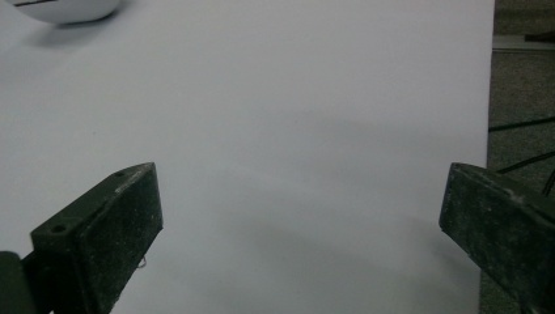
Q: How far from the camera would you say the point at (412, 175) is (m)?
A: Around 0.117 m.
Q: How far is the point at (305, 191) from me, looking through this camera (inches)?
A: About 4.9 in from the camera.
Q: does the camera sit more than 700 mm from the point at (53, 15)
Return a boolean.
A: false
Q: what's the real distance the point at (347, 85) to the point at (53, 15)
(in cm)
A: Around 32.7 cm.
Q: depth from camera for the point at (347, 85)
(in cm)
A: Close to 15.7 cm.
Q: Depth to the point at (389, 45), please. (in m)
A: 0.168 m, roughly.
